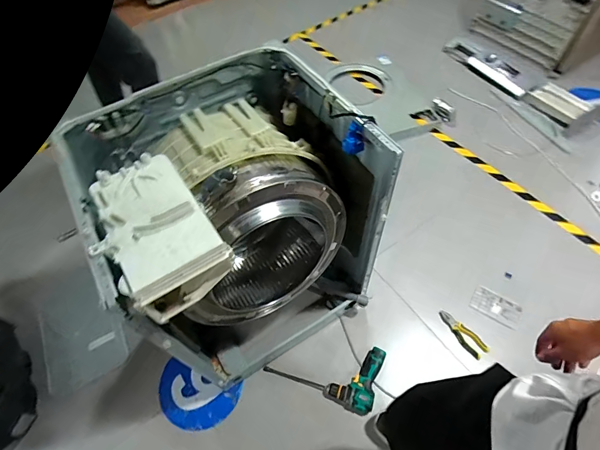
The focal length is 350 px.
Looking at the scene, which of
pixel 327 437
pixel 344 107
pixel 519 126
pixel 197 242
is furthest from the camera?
pixel 519 126

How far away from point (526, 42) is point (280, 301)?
80.90 inches

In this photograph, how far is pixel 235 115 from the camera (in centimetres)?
87.9

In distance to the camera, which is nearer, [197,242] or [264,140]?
[197,242]

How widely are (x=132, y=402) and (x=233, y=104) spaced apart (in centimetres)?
118.3

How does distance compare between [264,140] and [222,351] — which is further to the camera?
[222,351]

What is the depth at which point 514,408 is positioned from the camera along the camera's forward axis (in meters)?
0.429

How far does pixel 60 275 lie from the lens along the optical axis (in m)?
1.669

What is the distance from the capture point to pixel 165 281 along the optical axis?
558 millimetres

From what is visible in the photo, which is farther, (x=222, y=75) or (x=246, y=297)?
(x=246, y=297)

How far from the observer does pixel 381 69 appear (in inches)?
79.56

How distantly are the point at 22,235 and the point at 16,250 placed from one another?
73 mm

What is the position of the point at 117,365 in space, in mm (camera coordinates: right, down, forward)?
(-710, 547, 1363)

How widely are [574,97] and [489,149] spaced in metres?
0.572

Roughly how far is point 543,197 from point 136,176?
162.6cm

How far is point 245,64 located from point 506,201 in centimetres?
127.3

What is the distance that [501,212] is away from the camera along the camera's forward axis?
1.523 meters

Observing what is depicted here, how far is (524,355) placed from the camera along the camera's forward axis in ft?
3.833

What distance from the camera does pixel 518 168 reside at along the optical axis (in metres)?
1.638

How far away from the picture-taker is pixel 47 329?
128.2 cm

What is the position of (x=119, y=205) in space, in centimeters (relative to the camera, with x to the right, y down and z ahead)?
(-33.4, -3.6, 64.6)

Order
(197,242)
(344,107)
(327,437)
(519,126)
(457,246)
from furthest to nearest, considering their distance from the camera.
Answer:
(519,126) → (457,246) → (327,437) → (344,107) → (197,242)

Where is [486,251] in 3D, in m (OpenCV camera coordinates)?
(0.763, 0.108, 1.430)
